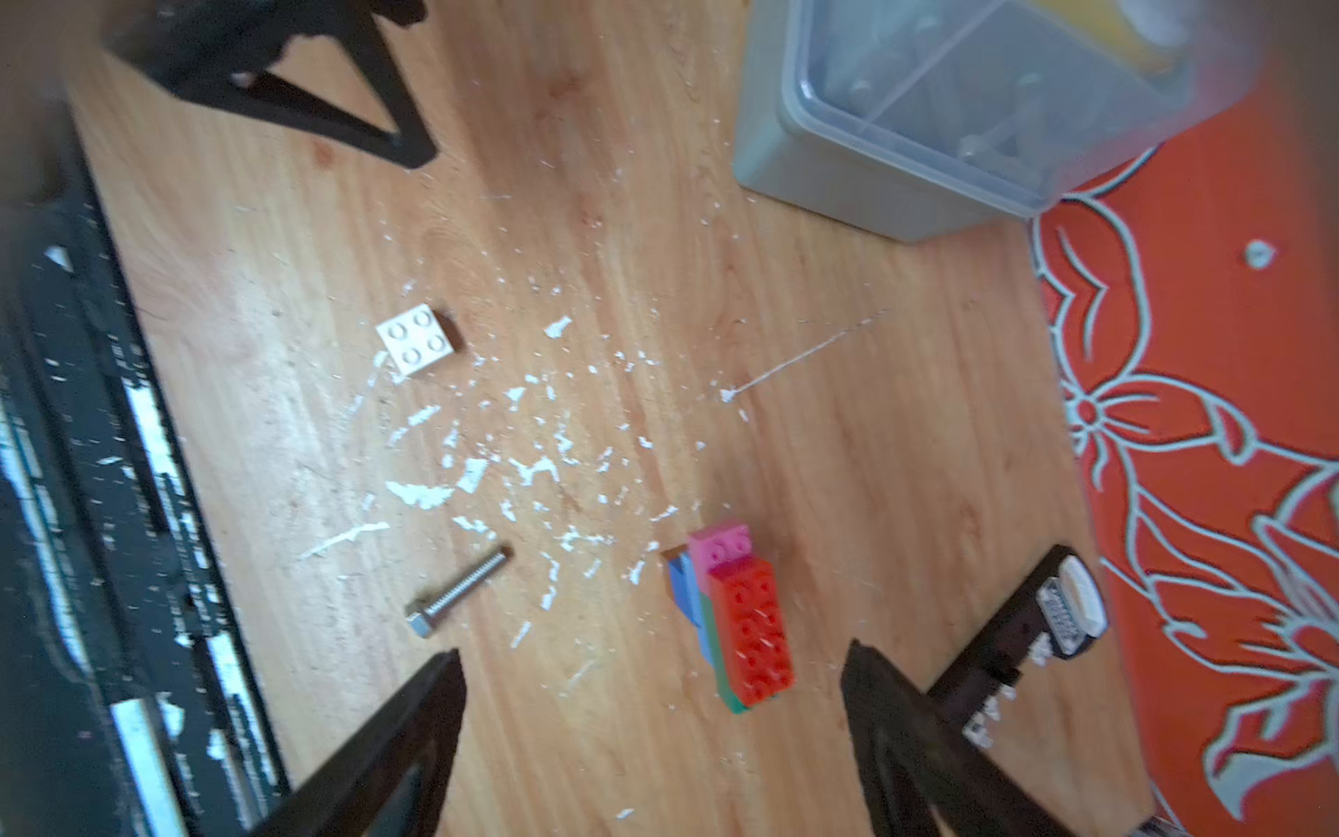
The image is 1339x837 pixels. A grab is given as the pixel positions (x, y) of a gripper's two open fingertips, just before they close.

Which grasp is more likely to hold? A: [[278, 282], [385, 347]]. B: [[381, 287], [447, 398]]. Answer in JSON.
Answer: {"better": "B", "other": "finger_hits_object"}

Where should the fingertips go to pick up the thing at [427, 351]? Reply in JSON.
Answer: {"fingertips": [[377, 363], [457, 323]]}

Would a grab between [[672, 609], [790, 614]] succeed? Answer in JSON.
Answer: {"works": true}

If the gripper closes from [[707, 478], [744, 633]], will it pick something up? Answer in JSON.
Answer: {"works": false, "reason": "finger_hits_object"}

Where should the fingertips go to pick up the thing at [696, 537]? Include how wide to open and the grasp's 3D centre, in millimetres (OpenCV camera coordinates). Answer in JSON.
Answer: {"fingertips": [[683, 642], [782, 598]], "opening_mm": 66, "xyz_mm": [47, 116, 275]}

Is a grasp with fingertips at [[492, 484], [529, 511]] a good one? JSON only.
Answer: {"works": false, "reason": "misses"}

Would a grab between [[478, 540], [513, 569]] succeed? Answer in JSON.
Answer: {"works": true}

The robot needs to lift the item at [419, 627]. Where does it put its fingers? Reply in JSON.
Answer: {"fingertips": [[439, 566], [478, 605]]}

